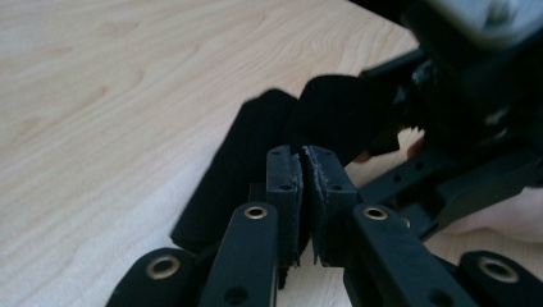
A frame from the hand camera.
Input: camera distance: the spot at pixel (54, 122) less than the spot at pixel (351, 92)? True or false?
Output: False
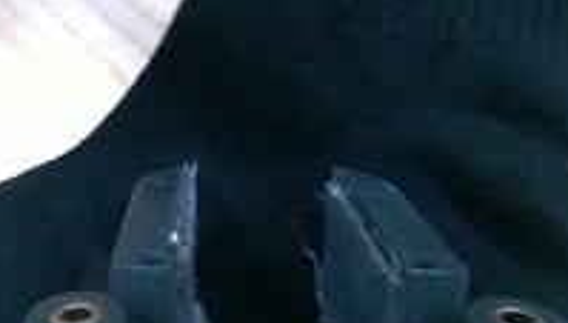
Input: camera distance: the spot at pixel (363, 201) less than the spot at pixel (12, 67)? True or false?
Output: True
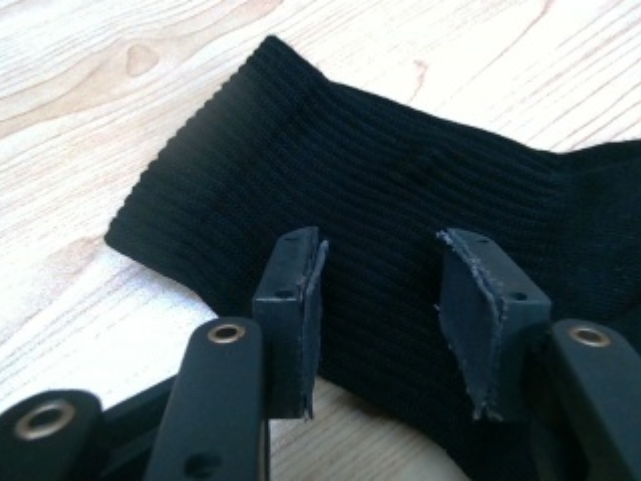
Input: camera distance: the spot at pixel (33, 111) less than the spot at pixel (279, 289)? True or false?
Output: False
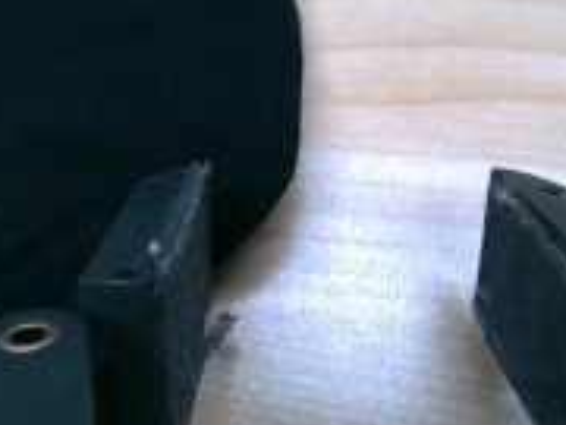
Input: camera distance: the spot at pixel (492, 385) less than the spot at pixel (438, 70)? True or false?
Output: True
